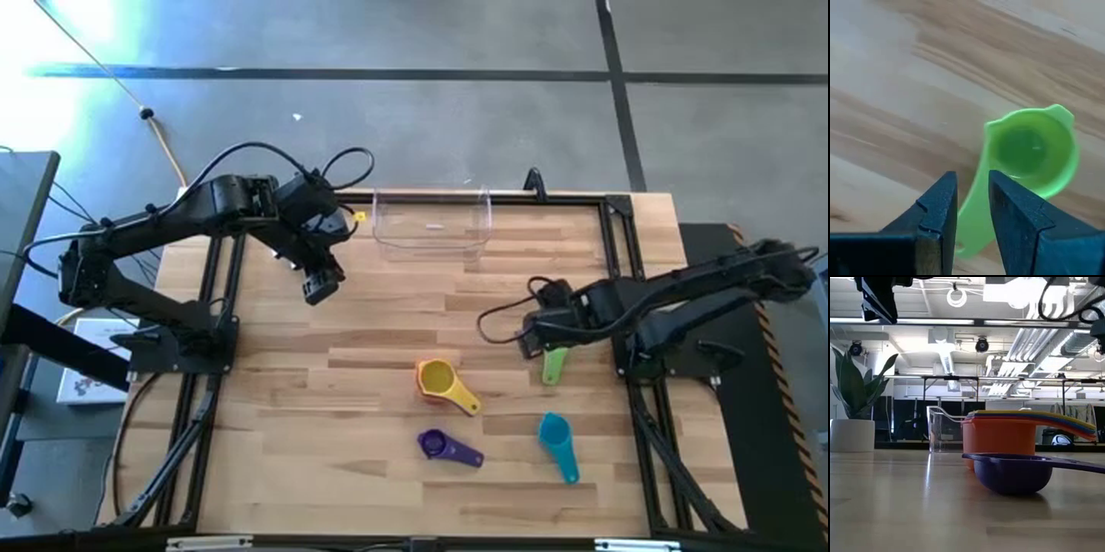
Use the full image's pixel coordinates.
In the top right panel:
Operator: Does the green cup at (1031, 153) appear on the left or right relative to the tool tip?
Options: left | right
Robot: right
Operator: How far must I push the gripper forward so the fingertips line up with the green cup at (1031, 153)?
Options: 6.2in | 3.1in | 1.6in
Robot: 3.1in
